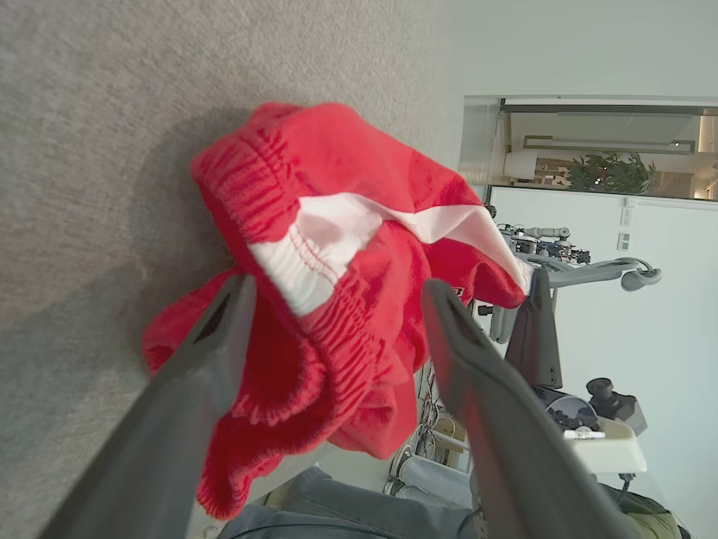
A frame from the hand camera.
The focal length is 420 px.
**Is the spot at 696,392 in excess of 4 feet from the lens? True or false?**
true

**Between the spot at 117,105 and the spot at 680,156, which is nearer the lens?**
spot at 117,105

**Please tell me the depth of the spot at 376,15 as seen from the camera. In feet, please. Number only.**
0.7

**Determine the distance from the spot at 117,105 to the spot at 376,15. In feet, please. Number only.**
0.5

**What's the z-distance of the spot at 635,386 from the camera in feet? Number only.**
10.4

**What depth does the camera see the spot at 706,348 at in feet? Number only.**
10.2

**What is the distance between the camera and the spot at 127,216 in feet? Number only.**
0.3

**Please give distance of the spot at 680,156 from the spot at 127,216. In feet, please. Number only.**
14.7

